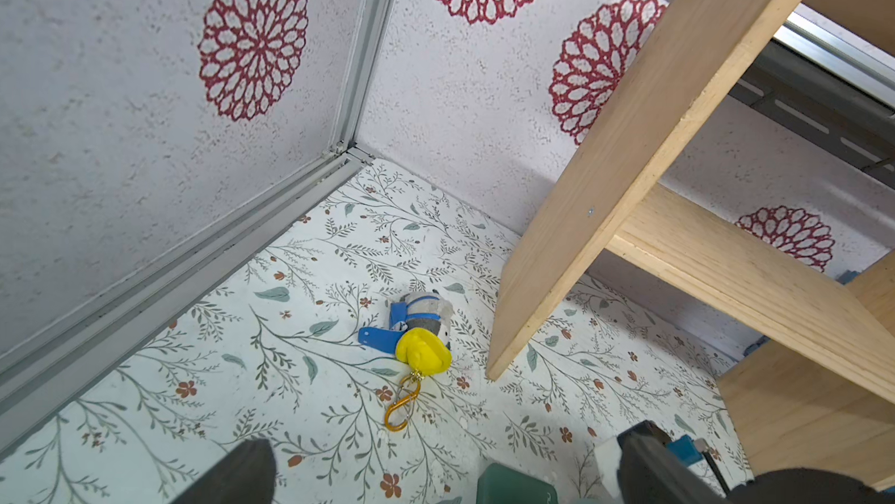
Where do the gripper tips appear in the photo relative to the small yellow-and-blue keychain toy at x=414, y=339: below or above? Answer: The gripper tips appear below the small yellow-and-blue keychain toy at x=414, y=339 in the photo.
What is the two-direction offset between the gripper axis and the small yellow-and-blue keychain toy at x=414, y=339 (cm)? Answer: The gripper should go 4.4 centimetres to the left and 16.5 centimetres down.
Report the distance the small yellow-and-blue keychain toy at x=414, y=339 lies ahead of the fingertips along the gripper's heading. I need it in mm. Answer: 237 millimetres or so.
